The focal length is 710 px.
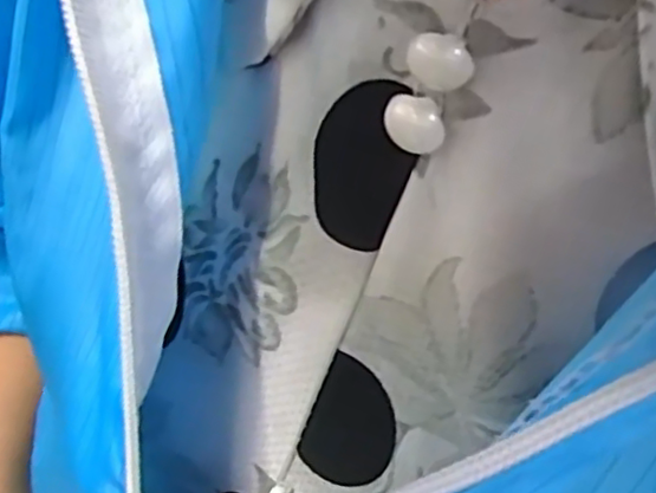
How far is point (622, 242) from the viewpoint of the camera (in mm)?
135

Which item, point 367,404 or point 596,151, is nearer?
point 596,151

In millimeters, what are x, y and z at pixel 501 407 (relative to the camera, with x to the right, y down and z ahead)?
(34, 32, 142)

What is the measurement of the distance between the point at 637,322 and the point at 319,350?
0.239 ft

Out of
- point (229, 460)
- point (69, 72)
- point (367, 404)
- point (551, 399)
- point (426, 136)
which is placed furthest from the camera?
point (69, 72)

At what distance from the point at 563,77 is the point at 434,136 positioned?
0.023m

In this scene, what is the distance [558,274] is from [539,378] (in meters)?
0.020

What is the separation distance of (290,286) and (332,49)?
5.1cm

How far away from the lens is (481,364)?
143 mm

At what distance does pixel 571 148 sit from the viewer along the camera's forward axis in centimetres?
13.3

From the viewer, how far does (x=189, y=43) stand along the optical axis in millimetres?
149

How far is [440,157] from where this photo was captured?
143mm

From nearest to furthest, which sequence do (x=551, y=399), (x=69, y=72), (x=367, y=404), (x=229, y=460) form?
(x=551, y=399) < (x=367, y=404) < (x=229, y=460) < (x=69, y=72)

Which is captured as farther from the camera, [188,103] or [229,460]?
[229,460]

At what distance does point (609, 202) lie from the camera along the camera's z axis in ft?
0.438

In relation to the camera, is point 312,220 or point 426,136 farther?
point 312,220

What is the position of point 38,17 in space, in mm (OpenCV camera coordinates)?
(-82, -63, 207)

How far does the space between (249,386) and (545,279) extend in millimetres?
79

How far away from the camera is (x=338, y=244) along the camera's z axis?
157mm

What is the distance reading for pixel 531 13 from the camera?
0.132 m

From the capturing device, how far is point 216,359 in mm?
184

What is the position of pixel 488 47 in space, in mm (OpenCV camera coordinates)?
(28, -34, 135)

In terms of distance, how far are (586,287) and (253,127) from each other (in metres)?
0.084
